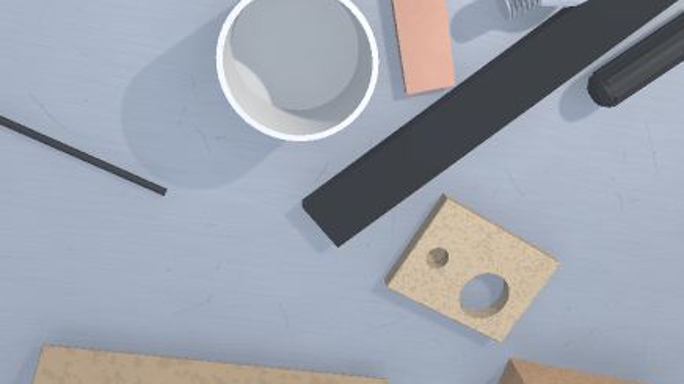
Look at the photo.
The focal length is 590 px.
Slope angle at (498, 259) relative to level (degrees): 0°
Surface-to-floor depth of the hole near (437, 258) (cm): 0.7 centimeters
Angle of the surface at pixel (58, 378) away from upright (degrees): 54°
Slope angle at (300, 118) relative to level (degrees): 89°
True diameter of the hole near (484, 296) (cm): 2.6 centimeters
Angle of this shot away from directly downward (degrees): 22°
